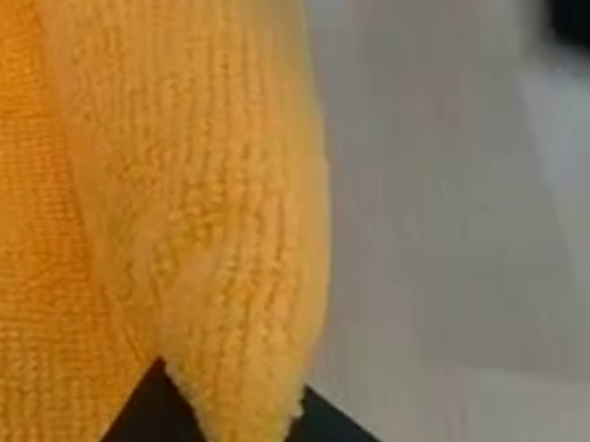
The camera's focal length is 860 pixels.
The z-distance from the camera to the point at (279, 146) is 10.8 cm.
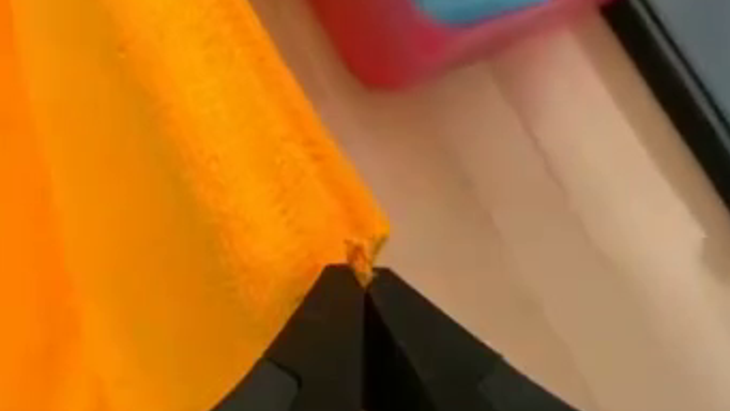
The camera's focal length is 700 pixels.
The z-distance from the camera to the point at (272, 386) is 6.7 cm.
